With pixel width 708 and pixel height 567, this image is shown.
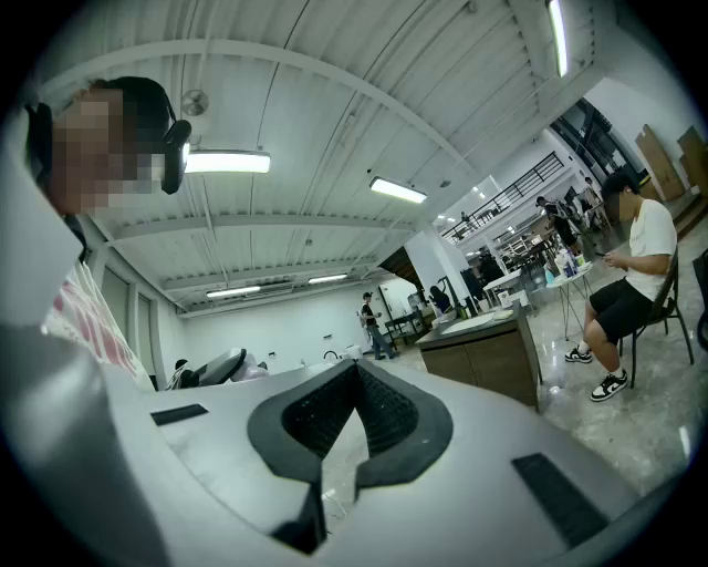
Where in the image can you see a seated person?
[631, 266]

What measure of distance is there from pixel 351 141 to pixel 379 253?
375.4 cm

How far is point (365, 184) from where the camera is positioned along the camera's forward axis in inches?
90.57

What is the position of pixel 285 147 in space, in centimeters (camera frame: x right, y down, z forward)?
(-72.7, -133.4, 137.4)

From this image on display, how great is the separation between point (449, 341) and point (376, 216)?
2.785 meters

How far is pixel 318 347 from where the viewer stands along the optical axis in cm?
469.4

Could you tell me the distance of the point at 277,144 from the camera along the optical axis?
1301mm

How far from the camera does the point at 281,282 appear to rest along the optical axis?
4.424 m

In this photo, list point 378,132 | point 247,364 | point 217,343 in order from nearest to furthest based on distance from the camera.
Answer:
point 247,364
point 378,132
point 217,343

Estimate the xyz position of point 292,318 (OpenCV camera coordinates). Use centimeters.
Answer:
(-190.8, 121.3, 468.2)

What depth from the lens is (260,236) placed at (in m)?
2.506

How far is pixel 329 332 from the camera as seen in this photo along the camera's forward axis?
5.015 metres

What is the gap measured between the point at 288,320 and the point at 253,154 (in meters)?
4.355

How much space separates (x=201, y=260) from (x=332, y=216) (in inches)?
98.72

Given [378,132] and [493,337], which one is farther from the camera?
[378,132]

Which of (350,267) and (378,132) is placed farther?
(350,267)

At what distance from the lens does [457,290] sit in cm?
331.1

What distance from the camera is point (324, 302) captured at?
5.324 metres
